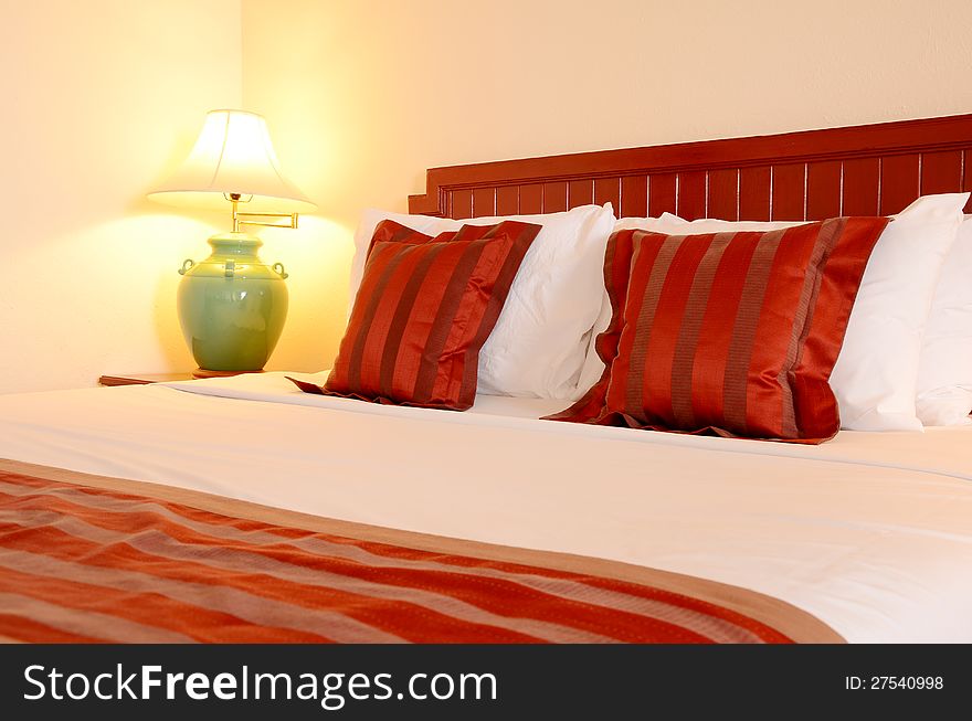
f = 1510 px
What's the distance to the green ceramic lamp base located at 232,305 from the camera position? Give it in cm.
356.2 centimetres
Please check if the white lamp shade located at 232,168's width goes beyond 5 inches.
yes
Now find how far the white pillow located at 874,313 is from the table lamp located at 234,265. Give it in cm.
162.3 centimetres
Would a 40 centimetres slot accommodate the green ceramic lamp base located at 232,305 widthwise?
yes
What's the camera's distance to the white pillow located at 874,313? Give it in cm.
256.6 centimetres
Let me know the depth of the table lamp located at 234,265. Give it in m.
3.581 metres
